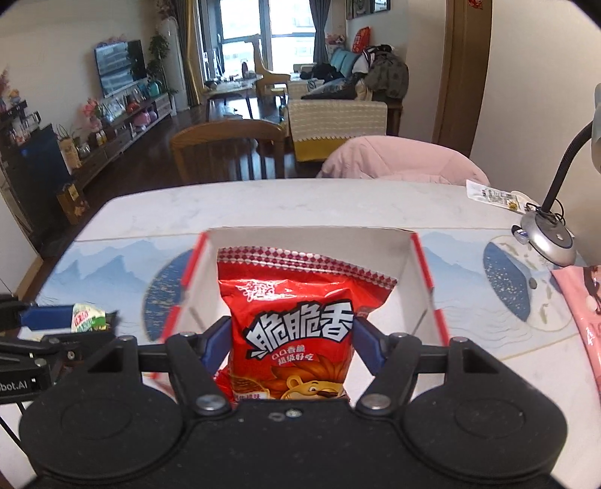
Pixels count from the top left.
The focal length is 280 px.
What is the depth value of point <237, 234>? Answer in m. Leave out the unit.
0.36
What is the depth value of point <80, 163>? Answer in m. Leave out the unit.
1.98
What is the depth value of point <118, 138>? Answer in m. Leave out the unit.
2.54
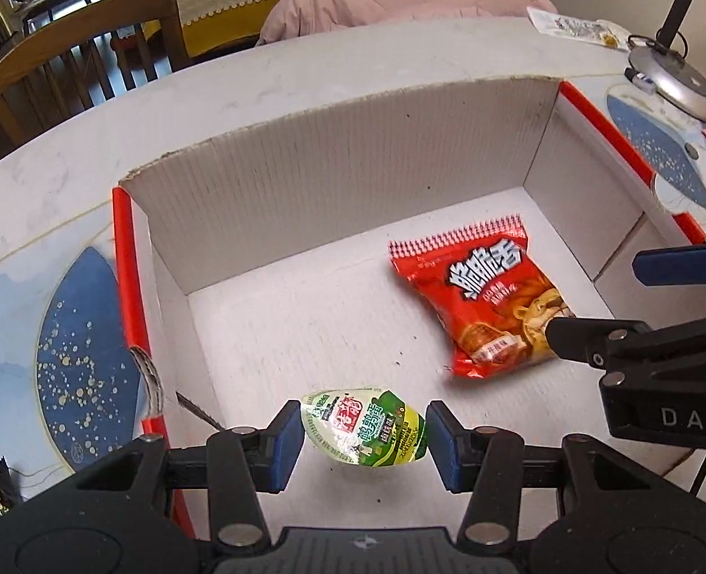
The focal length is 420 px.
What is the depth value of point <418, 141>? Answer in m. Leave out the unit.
0.24
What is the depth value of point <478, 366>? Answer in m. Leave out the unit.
0.22
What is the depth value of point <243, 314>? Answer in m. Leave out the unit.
0.26
